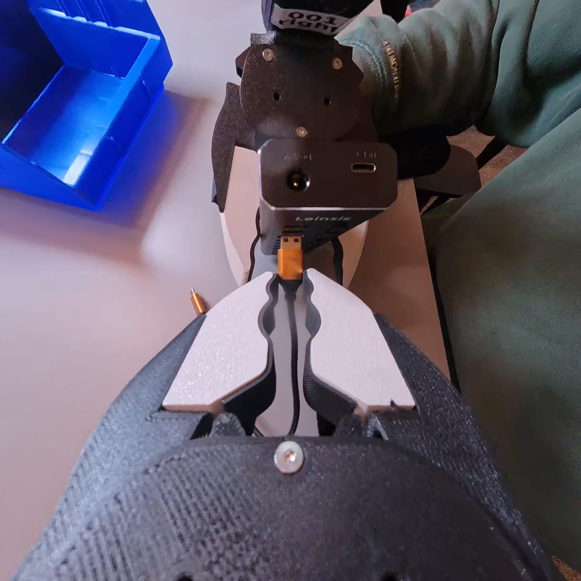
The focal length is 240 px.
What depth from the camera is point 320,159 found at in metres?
0.086

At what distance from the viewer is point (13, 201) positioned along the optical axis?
25.7 cm

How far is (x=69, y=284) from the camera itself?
0.776 feet

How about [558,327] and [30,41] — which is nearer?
[558,327]

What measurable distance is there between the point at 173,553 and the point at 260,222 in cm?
13.5

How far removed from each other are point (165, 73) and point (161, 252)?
212mm

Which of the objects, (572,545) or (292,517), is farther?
(572,545)

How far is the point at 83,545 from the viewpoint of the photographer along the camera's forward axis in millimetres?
39

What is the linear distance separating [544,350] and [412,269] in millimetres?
120

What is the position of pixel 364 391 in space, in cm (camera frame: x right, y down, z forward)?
(2.0, 2.8, 6.7)

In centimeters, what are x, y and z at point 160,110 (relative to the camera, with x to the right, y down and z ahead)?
(-16.1, -22.3, 30.2)

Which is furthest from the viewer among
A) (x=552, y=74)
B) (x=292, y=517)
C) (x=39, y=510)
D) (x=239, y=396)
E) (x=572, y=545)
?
(x=552, y=74)

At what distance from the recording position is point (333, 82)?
0.145 meters

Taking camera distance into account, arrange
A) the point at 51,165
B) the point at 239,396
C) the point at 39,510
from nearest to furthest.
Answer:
the point at 239,396, the point at 39,510, the point at 51,165

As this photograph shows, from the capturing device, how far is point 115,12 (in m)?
0.249

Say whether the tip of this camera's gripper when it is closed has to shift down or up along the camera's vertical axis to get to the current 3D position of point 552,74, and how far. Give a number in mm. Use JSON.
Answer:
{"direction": "up", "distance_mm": 191}

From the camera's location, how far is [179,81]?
31.7 centimetres

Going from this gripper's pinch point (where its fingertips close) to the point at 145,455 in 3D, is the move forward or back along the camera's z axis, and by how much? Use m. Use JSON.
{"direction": "back", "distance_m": 0.091}

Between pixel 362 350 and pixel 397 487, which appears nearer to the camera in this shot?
pixel 397 487

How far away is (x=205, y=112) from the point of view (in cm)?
30.6

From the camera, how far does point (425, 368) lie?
2.90 inches

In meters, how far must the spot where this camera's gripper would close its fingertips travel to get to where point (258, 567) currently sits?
0.119

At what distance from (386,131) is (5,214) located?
42.0 centimetres

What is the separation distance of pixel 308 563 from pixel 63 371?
0.890 feet

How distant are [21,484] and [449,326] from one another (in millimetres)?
389

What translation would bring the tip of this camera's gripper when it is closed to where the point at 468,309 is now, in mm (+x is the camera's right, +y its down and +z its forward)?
(168, 27, 86)

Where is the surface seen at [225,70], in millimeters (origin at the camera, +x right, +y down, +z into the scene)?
(-87, -296, 328)
